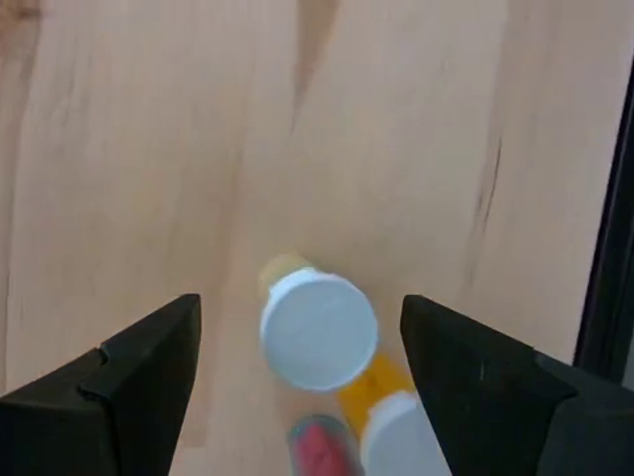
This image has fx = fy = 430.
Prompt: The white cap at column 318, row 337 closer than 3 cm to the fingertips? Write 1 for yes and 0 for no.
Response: 1

